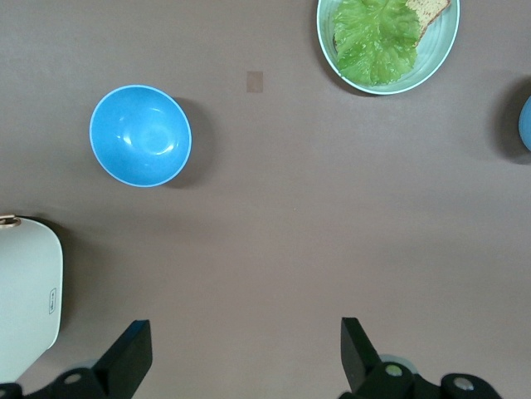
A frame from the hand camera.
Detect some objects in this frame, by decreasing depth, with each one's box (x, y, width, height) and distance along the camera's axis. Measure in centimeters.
blue bowl: [90, 85, 102, 102], 47.2 cm
light green plate: [317, 0, 143, 95], 46.0 cm
white toaster: [0, 215, 63, 168], 43.6 cm
green lettuce leaf: [333, 0, 88, 86], 43.3 cm

